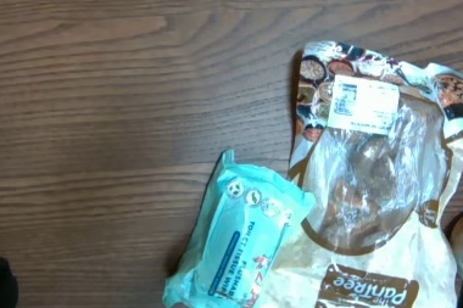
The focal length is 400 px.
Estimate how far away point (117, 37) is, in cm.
32.2
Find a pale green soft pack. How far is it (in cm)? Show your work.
Position in the image: (255, 208)
Edges: (195, 227), (270, 262)
Size in the image = √((270 - 195)² + (262 - 227)²) = 83 px
Actual size ≈ 6.3 cm
Depth = focal length · actual size / size in the image = 400 · 6.3 / 83 = 30.4 cm
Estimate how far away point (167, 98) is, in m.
0.321
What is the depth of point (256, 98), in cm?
32.3
